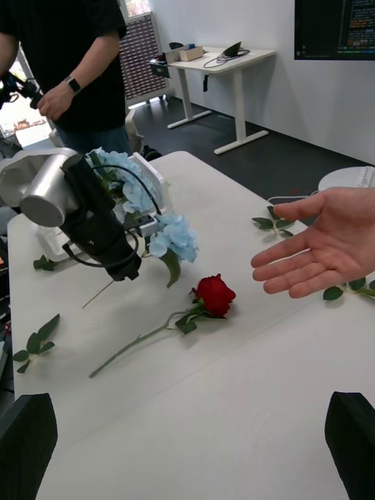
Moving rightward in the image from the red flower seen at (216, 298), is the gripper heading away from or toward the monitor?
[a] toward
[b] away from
[a] toward
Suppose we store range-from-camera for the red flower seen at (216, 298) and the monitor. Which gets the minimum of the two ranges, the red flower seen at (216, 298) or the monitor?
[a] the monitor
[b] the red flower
[b] the red flower
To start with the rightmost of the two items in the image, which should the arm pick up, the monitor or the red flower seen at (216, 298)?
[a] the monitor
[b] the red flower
[a] the monitor
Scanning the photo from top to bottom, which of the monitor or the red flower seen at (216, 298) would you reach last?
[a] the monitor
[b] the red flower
[b] the red flower
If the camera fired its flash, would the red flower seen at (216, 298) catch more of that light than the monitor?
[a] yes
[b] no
[a] yes
